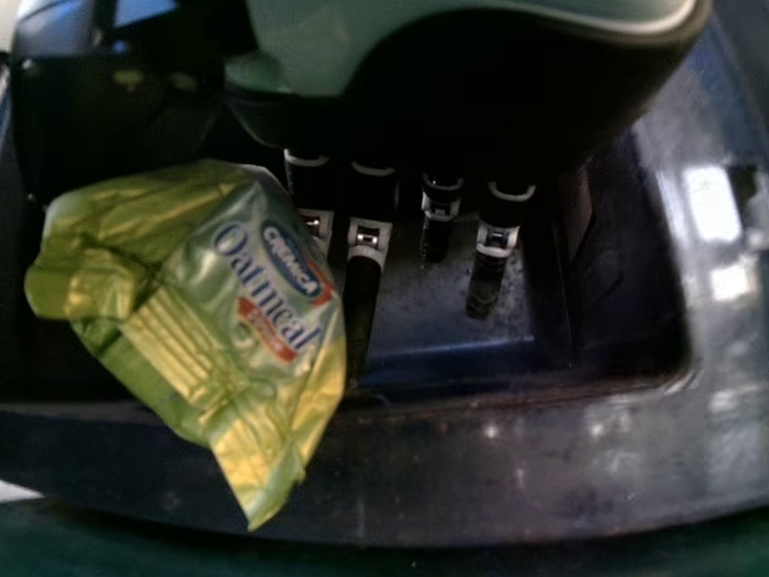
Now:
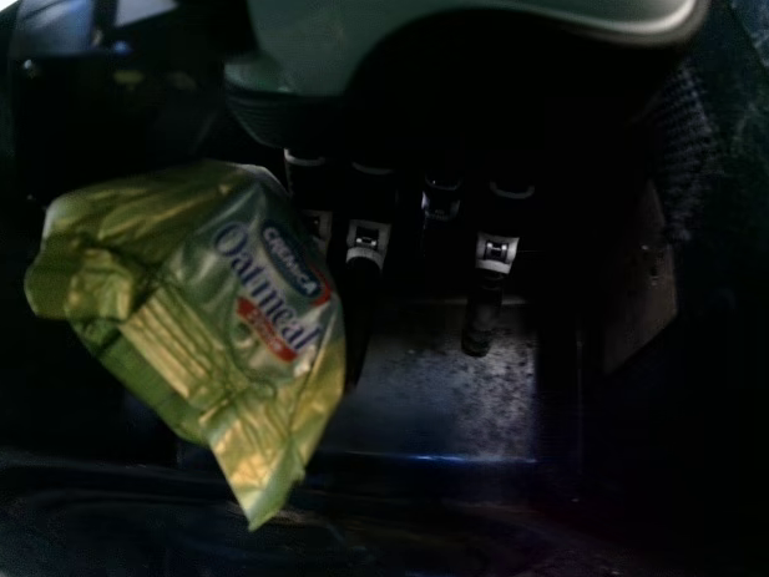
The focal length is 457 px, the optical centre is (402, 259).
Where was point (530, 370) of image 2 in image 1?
[520, 267]
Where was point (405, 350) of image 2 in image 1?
[417, 267]
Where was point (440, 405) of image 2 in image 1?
[451, 305]
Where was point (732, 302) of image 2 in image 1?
[612, 202]
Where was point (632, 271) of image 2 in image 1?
[570, 181]
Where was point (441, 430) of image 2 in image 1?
[456, 325]
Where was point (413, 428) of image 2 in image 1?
[432, 327]
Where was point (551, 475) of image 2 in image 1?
[548, 348]
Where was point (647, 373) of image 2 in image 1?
[588, 254]
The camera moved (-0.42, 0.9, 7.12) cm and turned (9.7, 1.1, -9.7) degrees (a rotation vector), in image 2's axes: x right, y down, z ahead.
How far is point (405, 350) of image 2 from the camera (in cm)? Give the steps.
Match in image 1: (417, 267)
Lens distortion: small
Without the rotation = (417, 267) rotated by (-9.7, -1.1, 9.7) degrees = (400, 347)
Parallax in x = 400 − 405 = -5 px, too small to triangulate
Depth ≈ 33.5 cm
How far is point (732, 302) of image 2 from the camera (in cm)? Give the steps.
Match in image 1: (612, 202)
Lens distortion: too large to triangulate
Depth ≈ 9.5 cm
